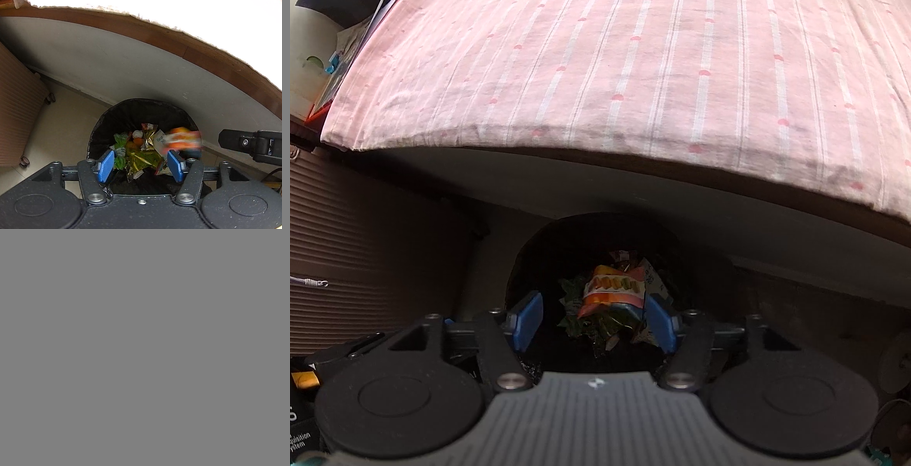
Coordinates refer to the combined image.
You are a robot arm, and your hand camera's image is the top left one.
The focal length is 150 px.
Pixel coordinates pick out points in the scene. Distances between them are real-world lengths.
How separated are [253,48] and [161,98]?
307 millimetres

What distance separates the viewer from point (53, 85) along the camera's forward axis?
2.539ft

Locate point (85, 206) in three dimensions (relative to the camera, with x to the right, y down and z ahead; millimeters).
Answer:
(-24, 39, 55)

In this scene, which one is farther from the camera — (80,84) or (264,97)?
(80,84)

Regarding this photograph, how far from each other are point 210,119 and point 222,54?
1.006ft

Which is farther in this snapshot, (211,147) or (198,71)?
(211,147)

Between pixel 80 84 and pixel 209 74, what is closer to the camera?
pixel 209 74

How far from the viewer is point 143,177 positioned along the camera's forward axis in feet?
1.548

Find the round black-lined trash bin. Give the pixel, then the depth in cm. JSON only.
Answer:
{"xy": [104, 128], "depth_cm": 40.6}

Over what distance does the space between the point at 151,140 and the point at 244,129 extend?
0.982 ft

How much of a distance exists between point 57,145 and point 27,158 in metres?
0.226

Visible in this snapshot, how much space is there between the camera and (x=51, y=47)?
38.6cm

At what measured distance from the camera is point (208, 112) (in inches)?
15.29

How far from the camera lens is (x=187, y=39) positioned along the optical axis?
0.501 feet

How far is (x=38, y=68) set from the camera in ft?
2.219

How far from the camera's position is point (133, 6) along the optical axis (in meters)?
0.143

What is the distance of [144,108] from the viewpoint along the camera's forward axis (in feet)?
1.447

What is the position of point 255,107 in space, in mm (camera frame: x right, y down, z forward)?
(241, -16, 259)

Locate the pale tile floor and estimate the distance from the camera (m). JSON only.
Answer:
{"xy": [61, 118], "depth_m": 0.739}
